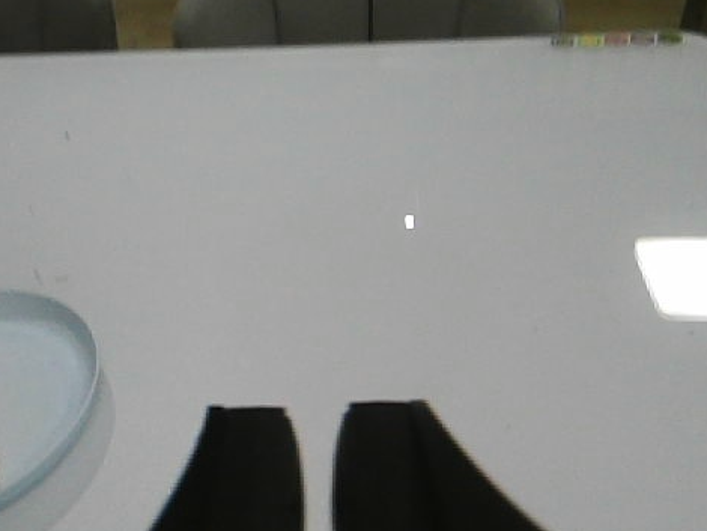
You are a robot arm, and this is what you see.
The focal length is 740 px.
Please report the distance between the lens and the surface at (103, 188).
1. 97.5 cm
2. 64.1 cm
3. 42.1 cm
2
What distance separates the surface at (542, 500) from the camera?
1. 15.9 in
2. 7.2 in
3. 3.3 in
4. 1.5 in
1
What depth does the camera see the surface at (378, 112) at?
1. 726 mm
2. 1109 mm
1
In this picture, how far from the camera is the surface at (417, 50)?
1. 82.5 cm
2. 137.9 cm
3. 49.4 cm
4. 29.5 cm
1
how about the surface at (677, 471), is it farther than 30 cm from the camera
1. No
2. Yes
2
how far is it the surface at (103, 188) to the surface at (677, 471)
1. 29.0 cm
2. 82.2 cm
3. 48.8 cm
3
